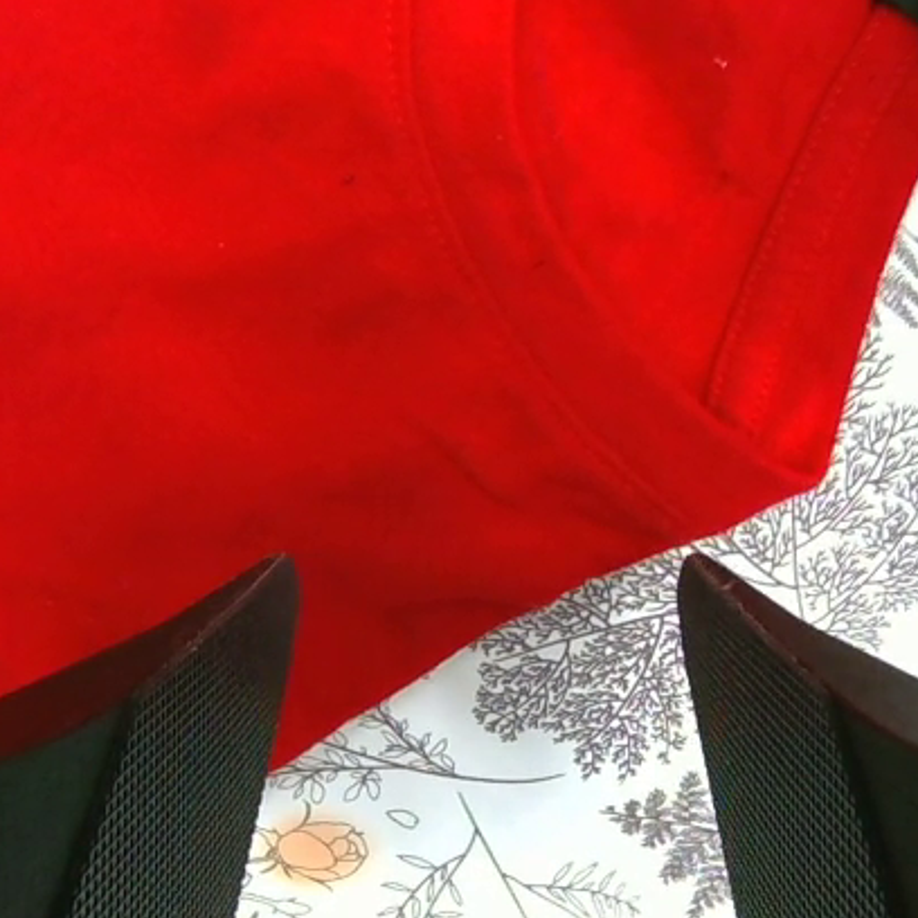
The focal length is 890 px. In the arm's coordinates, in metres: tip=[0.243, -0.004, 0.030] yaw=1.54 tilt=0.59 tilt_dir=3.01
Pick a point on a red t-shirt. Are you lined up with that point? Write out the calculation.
Red t-shirt: pixel (426, 253)
Going straight down, the gripper lands at: (480, 533)
Error right in the image: about -0.010 m
Error up in the image: about 0.051 m
Image right, in the arm's axes = (cos(yaw), sin(yaw)) = (cos(1.54), sin(1.54)) = (0.031, 1.000)
Image up, in the arm's axes = (-sin(yaw), cos(yaw)) = (-1.000, 0.031)
Move = error right * image right + error up * image up = -0.010 * (0.031, 1.000) + 0.051 * (-1.000, 0.031) = (-0.051, -0.008) m
New position = tip + move = (0.243, -0.004) + (-0.051, -0.008) = (0.192, -0.012) m
Distance to move = sqrt((-0.051)^2 + (-0.008)^2) = 0.052 m
Lined up (within 0.02 m)? 0.052 >= 0.02, so no
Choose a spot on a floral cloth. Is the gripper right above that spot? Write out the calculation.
Floral cloth: pixel (505, 831)
Going straight down, the gripper lands at: (480, 533)
Error right in the image: about 0.005 m
Error up in the image: about -0.072 m
Image right, in the arm's axes = (cos(yaw), sin(yaw)) = (cos(1.54), sin(1.54)) = (0.031, 1.000)
Image up, in the arm's axes = (-sin(yaw), cos(yaw)) = (-1.000, 0.031)
Move = error right * image right + error up * image up = 0.005 * (0.031, 1.000) + (-0.072) * (-1.000, 0.031) = (0.072, 0.003) m
New position = tip + move = (0.243, -0.004) + (0.072, 0.003) = (0.315, -0.001) m
Distance to move = sqrt(0.072^2 + 0.003^2) = 0.072 m
Lined up (within 0.02 m)? 0.072 >= 0.02, so no
